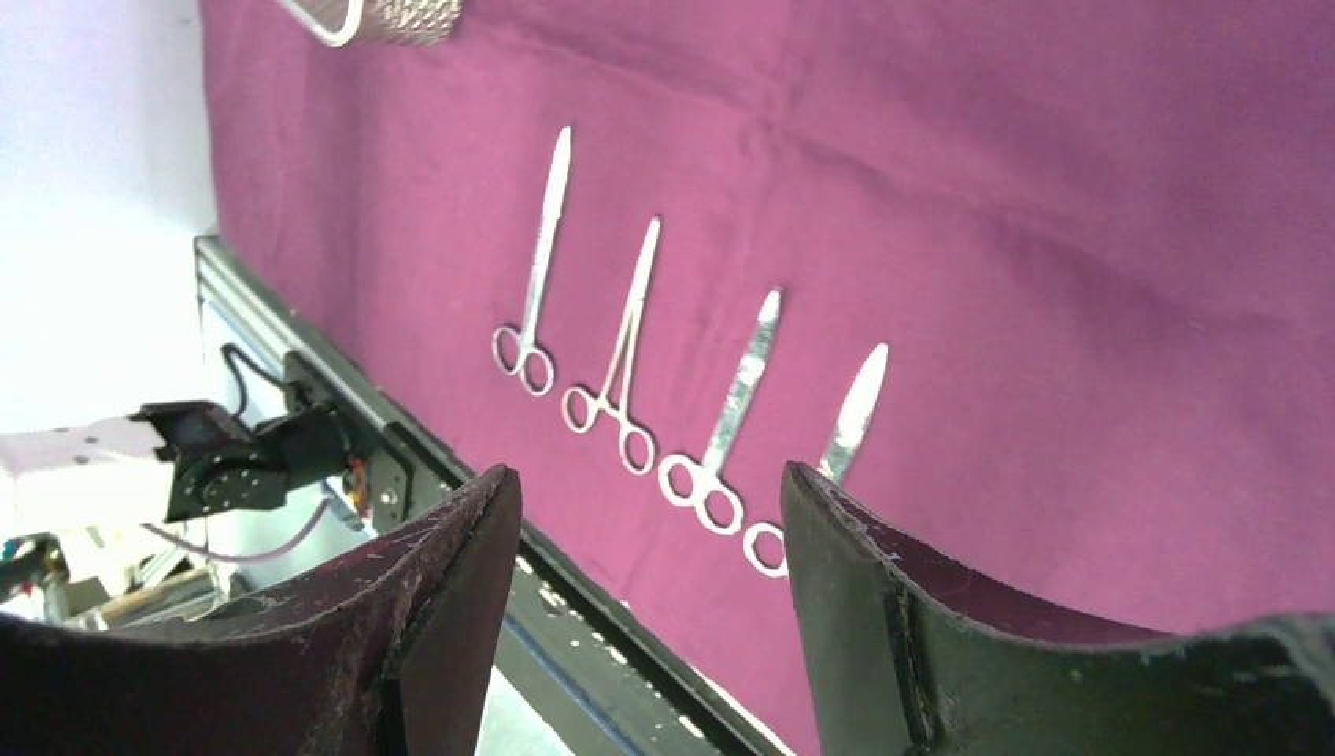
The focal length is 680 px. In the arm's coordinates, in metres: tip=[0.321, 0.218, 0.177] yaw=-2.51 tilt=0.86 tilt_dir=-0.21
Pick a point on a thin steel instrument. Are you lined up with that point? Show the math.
Thin steel instrument: pixel (521, 337)
Where the gripper would land if it went straight down: (897, 352)
Offset right in the picture ≈ -0.229 m
Offset up in the picture ≈ -0.025 m (as if seen from straight overhead; perspective puts the point's pixel above the landing spot)
Picture right, in the arm's axes = (cos(yaw), sin(yaw)) = (cos(-2.51), sin(-2.51)) = (-0.807, -0.590)
Picture up, in the arm's axes = (-sin(yaw), cos(yaw)) = (0.590, -0.807)
Move = offset right × picture right + offset up × picture up = -0.229 × (-0.807, -0.590) + (-0.025) × (0.590, -0.807) = (0.170, 0.155) m
New position = tip + move = (0.321, 0.218) + (0.170, 0.155) = (0.491, 0.373) m
Distance to move = √(0.170² + 0.155²) = 0.230 m
Lined up (within 0.02 m)? 0.230 ≥ 0.02, so no
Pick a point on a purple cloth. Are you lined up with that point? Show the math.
Purple cloth: pixel (1017, 177)
Where the gripper would land if it went straight down: (897, 352)
Offset right in the picture ≈ 0.036 m
Offset up in the picture ≈ 0.066 m
Picture right, in the arm's axes = (cos(yaw), sin(yaw)) = (cos(-2.51), sin(-2.51)) = (-0.807, -0.590)
Picture up, in the arm's axes = (-sin(yaw), cos(yaw)) = (0.590, -0.807)
Move = offset right × picture right + offset up × picture up = 0.036 × (-0.807, -0.590) + 0.066 × (0.590, -0.807) = (0.010, -0.075) m
New position = tip + move = (0.321, 0.218) + (0.010, -0.075) = (0.331, 0.143) m
Distance to move = √(0.010² + (-0.075)²) = 0.076 m
Lined up (within 0.02 m)? 0.076 ≥ 0.02, so no
